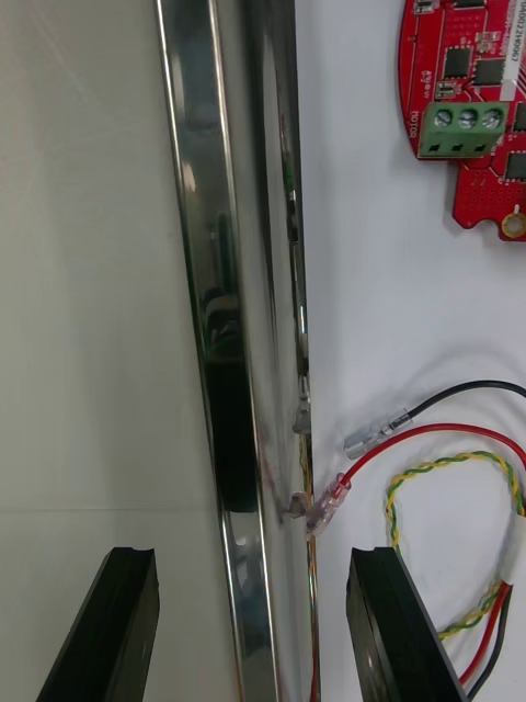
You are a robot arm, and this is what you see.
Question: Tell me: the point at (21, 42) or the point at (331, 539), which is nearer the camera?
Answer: the point at (21, 42)

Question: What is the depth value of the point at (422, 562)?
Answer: 14.1 cm

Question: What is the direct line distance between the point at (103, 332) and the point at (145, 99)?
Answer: 6.5 cm

